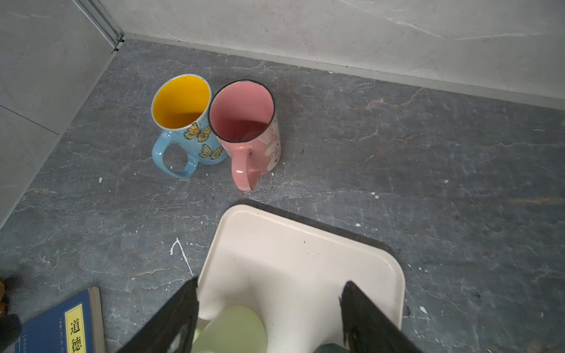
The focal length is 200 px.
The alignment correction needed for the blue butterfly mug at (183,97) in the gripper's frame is 137 millimeters left and 54 millimeters up.
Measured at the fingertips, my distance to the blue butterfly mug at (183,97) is 296 millimeters.
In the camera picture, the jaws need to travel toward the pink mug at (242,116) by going up.
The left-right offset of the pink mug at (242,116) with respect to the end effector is 48 millimeters left.
